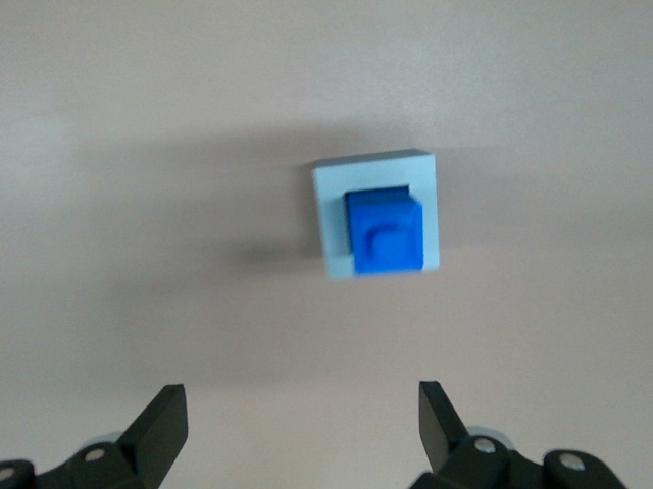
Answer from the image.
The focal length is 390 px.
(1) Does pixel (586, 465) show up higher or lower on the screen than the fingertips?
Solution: Lower.
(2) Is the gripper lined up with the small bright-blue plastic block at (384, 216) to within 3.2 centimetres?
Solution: No.
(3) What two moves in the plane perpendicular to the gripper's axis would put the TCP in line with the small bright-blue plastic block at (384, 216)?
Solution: 4.4 centimetres to the right / 5.8 centimetres up.
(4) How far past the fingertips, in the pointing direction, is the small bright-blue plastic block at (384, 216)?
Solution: 11.6 centimetres.
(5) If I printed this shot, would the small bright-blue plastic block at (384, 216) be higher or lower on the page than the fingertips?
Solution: Higher.
